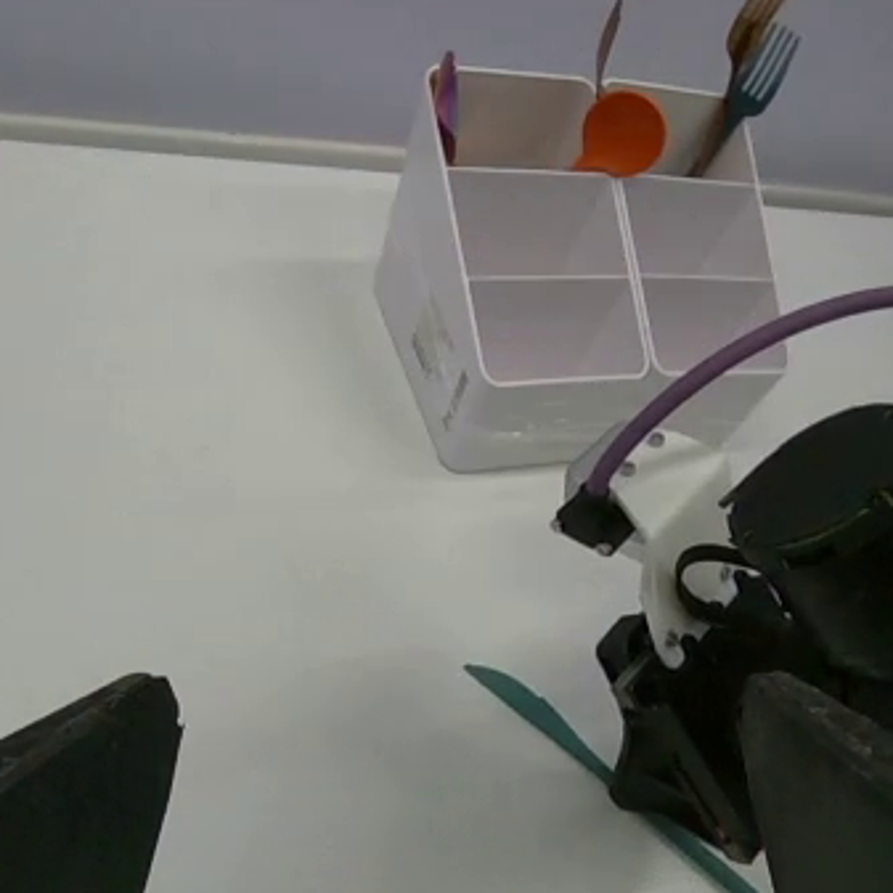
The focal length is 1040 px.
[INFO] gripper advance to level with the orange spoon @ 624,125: 16.0 inches
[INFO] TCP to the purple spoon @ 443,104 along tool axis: 15.9 inches
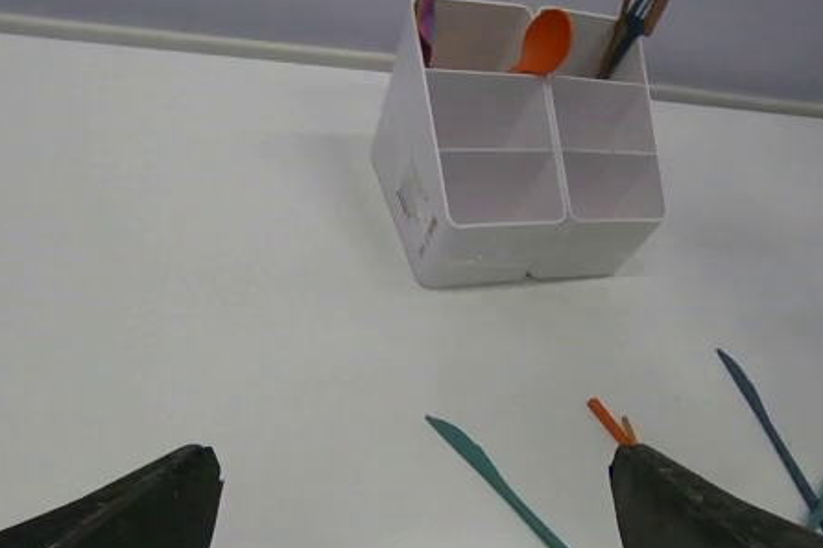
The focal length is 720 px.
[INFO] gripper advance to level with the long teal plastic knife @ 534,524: 5.2 inches
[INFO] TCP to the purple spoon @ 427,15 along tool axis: 15.9 inches
